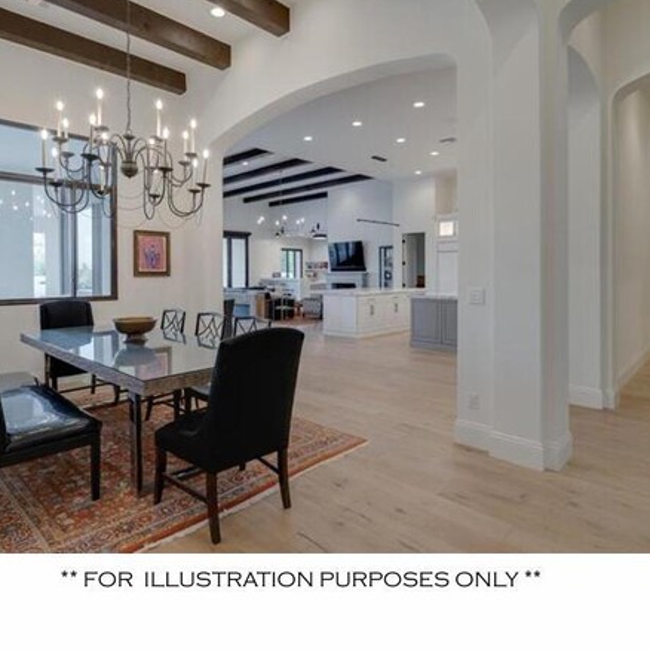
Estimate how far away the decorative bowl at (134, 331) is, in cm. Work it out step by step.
Edge pixels: (113, 323), (156, 323)
Physical size ≈ 31.8 cm
Size in pixels = 156 − 113 = 43 px
Focal length ≈ 470 px
Distance from the camera = focal length × physical size / size in pixels = 470 × 31.8 / 43 = 347.6 cm
